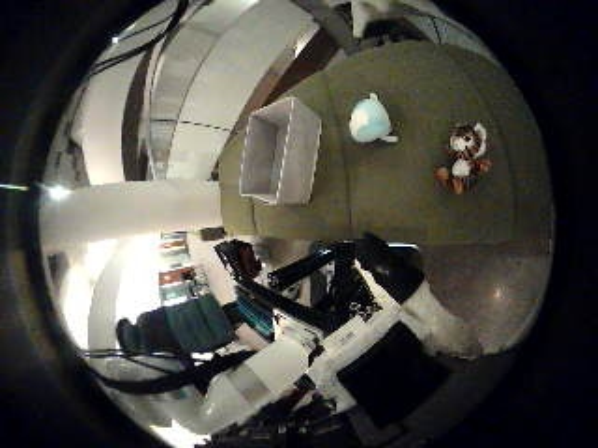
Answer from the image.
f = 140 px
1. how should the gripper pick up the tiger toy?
gently squeeze it around the body
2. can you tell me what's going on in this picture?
it's a fisheye view of a green couch-like surface with an open bin and two soft toys on it, with robot parts and cables in the lower part of the view.
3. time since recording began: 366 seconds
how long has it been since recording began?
it's been 366 seconds since recording began.
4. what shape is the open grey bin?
rectangular, like a box
5. Camera-to-pale blue round plush toy at <370, 120> range? Use inches. Just the number.
10.3
6. Is the distance from the camera to point <206, 273> smaller than the distance from the camera to point <316, 247>?
No.
7. From where this photo was taken, how far away is point <191, 204>? Use inches. Just the number.
44.2
8. what depth is point <378, 135> at
Use inches. Just the number.
11.4
